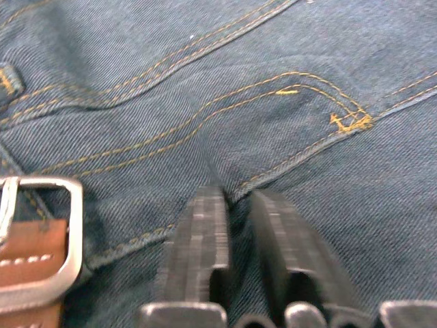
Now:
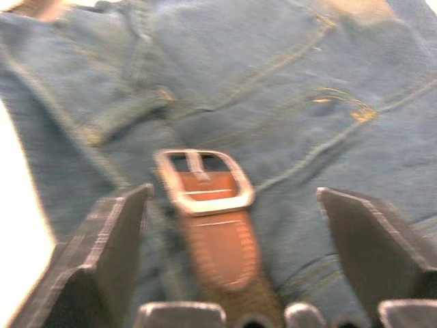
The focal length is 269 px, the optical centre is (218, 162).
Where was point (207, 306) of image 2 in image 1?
on the gripper
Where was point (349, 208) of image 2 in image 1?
on the gripper
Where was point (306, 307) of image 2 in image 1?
on the gripper
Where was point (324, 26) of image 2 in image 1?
out of view
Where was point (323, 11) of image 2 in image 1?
out of view
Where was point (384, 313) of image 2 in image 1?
on the gripper
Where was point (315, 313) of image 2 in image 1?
on the gripper
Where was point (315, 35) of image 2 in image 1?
out of view
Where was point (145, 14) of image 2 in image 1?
out of view
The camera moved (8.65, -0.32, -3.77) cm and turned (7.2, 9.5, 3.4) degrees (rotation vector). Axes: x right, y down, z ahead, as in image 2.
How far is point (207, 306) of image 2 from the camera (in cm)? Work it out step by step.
Match in image 1: it moves with the camera, so can't triangulate
Depth by eye: about 5.8 cm
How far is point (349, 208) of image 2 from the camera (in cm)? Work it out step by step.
Match in image 1: it moves with the camera, so can't triangulate
Depth by eye: about 8.4 cm
